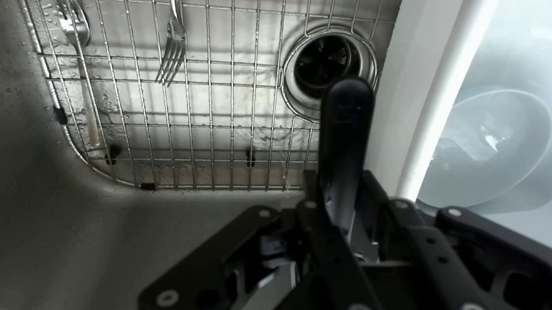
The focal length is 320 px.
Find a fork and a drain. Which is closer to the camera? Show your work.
Fork: at (174, 47), depth ≈ 35.8 cm
Drain: at (323, 60), depth ≈ 42.2 cm
Depths: 35.8 < 42.2
Closer: fork
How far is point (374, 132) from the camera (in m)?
0.40
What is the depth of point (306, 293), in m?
0.08
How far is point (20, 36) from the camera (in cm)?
32.6
